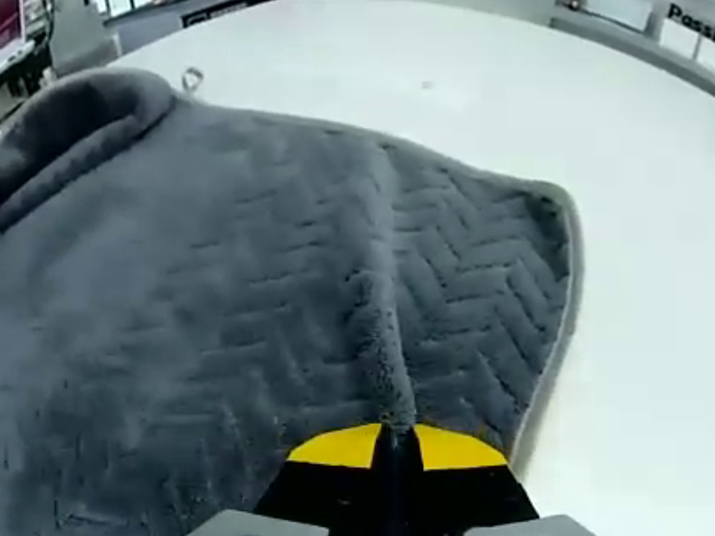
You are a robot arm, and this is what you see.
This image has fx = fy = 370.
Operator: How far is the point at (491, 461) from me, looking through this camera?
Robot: 3.2 in
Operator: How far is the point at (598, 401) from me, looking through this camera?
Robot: 4.6 in
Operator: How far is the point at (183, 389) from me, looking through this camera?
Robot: 4.7 in
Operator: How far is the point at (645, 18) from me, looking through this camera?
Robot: 46.5 in
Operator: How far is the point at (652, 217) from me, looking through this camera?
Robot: 7.5 in
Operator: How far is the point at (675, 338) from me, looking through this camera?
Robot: 5.1 in
